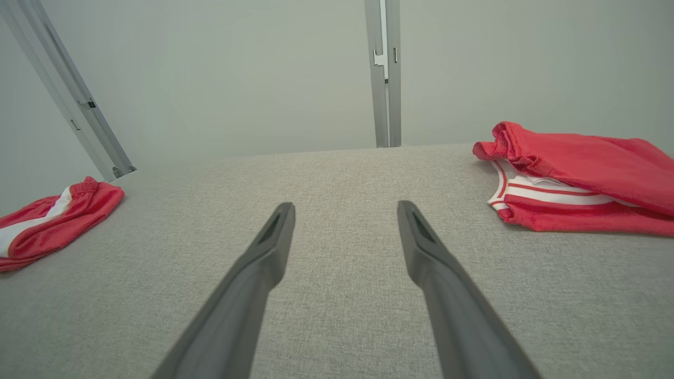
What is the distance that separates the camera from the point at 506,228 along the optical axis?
25.5 cm

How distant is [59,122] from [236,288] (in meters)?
1.087

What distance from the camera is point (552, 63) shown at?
1.952 ft

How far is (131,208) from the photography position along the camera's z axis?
409 mm

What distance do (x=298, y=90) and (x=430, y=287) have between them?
74.6 centimetres

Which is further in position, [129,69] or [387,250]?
[129,69]

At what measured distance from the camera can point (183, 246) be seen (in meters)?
0.306

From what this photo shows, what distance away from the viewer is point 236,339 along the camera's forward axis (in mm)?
61

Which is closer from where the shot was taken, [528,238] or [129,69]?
[528,238]

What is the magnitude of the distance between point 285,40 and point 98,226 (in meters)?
0.580

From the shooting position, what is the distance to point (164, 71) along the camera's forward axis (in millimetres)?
776

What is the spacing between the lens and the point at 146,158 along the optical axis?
38.13 inches

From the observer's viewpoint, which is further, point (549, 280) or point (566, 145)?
point (566, 145)

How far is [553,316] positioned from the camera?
183 millimetres

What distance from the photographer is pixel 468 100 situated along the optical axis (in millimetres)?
673

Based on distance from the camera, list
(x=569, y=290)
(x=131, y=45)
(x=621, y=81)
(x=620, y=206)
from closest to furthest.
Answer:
(x=569, y=290), (x=620, y=206), (x=621, y=81), (x=131, y=45)

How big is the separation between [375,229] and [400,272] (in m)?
0.058

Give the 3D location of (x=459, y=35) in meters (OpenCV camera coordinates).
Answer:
(0.284, -0.360, 0.603)

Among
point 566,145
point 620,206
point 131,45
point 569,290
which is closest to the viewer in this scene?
point 569,290

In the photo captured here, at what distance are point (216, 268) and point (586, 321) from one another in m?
0.316

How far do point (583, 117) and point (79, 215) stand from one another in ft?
3.535

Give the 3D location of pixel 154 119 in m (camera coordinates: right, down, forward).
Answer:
(-0.630, -0.237, 0.872)

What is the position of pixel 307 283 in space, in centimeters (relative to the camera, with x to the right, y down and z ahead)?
(-2.8, 8.6, 23.6)
